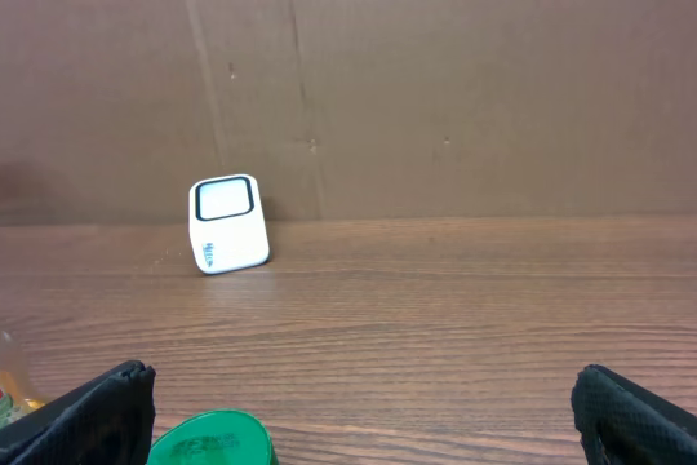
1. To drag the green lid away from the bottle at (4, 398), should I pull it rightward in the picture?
yes
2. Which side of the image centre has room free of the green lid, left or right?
right
